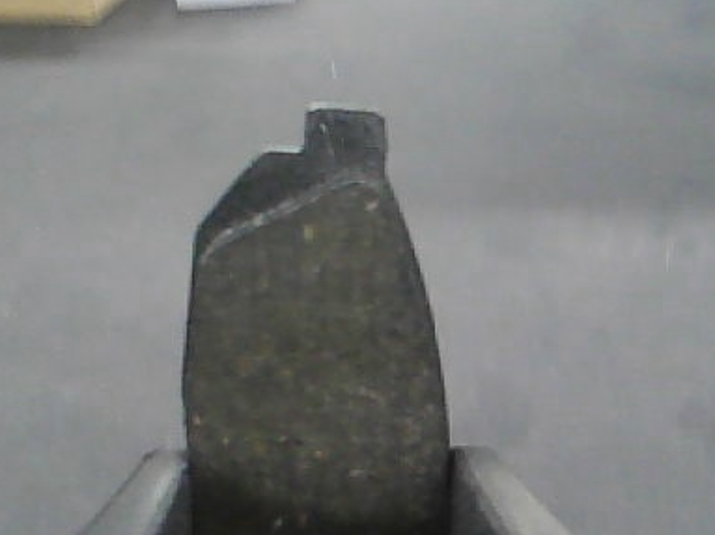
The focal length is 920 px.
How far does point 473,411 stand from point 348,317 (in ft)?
1.332

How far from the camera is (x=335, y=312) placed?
11.2cm

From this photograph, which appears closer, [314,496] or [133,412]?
[314,496]

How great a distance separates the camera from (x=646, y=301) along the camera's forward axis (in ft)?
1.943

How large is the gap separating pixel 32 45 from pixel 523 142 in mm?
575

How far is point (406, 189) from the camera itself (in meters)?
0.728

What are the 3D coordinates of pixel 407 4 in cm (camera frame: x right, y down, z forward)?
(5.6, -29.8, 105.4)

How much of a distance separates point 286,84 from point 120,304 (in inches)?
14.35

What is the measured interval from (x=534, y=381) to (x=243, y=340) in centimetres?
43.3

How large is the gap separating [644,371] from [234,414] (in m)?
0.458

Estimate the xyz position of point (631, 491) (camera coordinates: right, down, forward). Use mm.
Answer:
(134, 110, 458)

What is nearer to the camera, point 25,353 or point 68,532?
point 68,532

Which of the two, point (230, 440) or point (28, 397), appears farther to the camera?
point (28, 397)

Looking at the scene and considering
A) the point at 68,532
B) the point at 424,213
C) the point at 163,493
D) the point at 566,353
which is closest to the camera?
the point at 163,493

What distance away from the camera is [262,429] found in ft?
0.371

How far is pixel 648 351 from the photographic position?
0.549m

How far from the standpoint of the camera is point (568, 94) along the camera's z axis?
2.746 feet

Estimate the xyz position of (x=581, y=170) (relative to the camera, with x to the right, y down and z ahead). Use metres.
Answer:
(0.176, -0.076, 0.737)

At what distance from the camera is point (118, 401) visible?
520 mm

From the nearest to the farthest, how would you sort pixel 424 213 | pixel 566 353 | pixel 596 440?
pixel 596 440
pixel 566 353
pixel 424 213

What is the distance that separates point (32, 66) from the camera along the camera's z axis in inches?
38.03

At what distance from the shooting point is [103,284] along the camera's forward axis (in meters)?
0.618
